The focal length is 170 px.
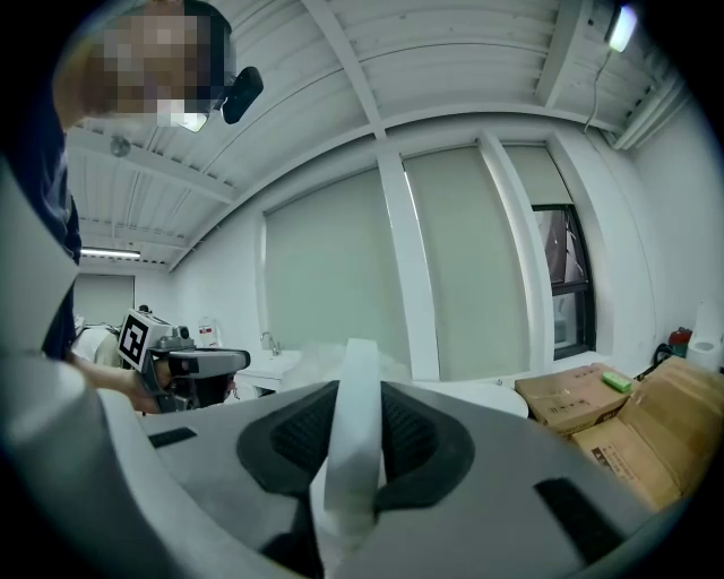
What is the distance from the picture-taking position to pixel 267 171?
54.20 inches

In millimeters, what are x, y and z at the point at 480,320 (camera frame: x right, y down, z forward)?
(858, 203, 1104)

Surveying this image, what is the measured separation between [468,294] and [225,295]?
259.5 cm

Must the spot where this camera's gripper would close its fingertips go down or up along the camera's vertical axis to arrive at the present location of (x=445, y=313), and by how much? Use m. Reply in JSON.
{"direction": "down", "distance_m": 0.103}

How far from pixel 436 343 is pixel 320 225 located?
140.7cm

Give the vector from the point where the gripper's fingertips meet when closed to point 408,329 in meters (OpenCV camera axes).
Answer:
(0.331, 0.208, 1.069)

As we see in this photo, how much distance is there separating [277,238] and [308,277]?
24.92 inches

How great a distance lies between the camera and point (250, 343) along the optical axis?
5.336 feet

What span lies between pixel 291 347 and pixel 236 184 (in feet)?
6.370

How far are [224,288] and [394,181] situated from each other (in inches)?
89.26

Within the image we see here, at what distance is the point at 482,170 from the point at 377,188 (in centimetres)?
92.4

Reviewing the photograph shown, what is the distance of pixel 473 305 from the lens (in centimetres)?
112.4

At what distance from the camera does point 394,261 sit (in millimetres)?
1314

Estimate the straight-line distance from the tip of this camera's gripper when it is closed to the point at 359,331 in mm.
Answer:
1323

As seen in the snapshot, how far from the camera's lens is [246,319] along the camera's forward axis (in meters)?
1.656

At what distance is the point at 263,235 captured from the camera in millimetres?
1750

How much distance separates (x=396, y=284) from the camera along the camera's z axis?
51.47 inches

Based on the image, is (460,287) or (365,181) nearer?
(460,287)

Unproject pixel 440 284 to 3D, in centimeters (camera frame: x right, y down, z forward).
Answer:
(57.8, -6.4, 121.1)

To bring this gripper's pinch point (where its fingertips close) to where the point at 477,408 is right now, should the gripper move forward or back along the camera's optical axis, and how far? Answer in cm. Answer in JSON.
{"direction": "back", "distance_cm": 4.6}

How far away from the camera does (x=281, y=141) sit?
3.809 feet

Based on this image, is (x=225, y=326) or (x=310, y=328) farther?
(x=225, y=326)

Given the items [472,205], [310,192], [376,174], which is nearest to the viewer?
[472,205]

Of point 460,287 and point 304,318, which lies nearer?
point 460,287

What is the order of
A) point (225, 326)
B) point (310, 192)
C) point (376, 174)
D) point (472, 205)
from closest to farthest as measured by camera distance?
1. point (472, 205)
2. point (376, 174)
3. point (310, 192)
4. point (225, 326)

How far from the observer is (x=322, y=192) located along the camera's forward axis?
1.532 m

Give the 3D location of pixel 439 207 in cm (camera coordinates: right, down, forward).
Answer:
(60.6, -68.0, 120.9)
